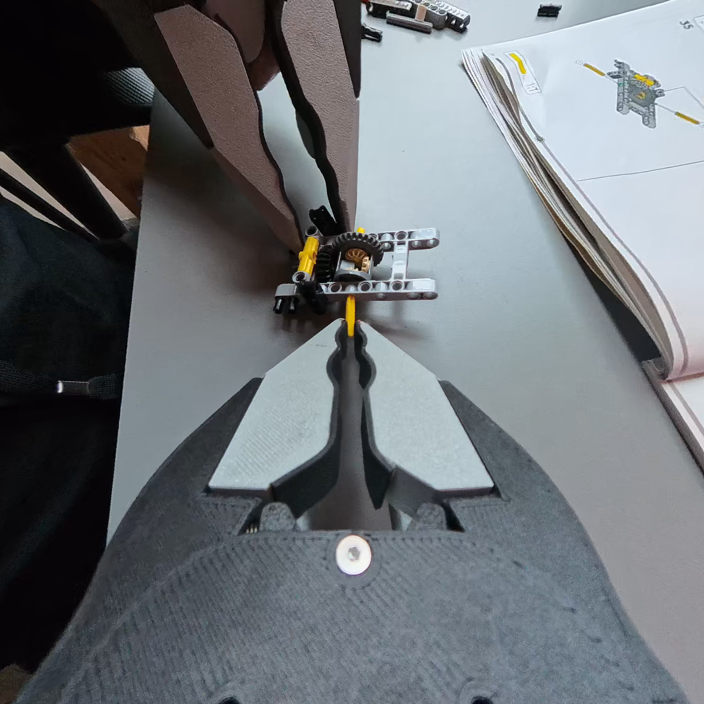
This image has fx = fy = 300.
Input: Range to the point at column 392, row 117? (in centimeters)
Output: ~21.3 centimeters
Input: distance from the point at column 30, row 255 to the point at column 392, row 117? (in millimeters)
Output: ~254 millimeters
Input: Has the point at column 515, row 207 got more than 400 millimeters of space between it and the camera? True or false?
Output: false
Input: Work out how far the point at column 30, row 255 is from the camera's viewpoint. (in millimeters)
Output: ~181 millimeters
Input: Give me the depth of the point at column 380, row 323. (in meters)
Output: ~0.167 meters
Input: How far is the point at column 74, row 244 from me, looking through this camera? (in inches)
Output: ~8.8 inches
